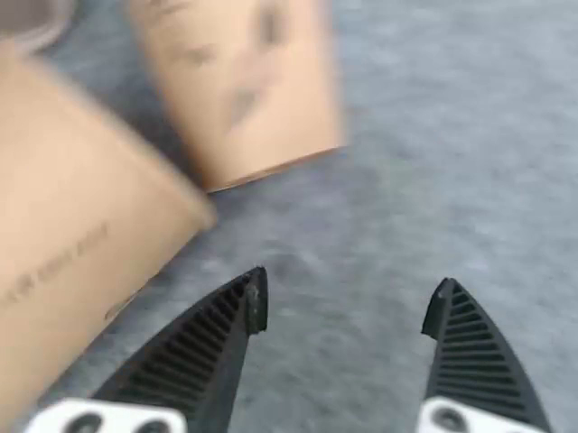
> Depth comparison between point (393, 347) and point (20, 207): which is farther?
Point (393, 347)
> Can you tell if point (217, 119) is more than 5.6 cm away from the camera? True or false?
True
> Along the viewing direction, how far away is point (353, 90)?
20.0 cm
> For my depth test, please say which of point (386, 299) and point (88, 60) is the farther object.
Point (386, 299)
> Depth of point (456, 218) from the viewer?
21.1 cm
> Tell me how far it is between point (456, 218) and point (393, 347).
7.5 cm
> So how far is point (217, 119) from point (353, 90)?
9.8 cm
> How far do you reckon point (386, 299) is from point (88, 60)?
15.9 cm
